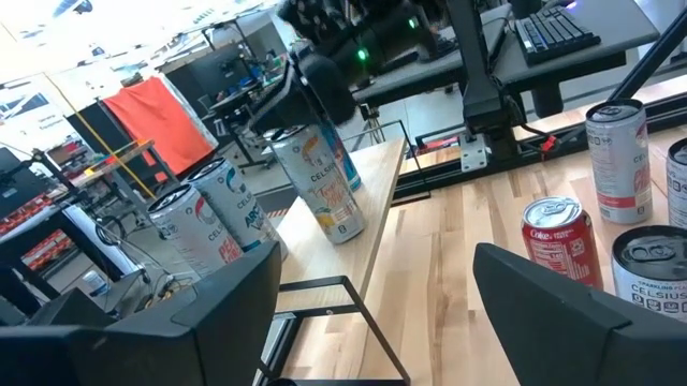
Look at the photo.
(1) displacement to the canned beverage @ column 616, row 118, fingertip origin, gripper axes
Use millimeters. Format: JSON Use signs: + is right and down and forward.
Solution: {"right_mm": 298, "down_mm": -5, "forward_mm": 305}
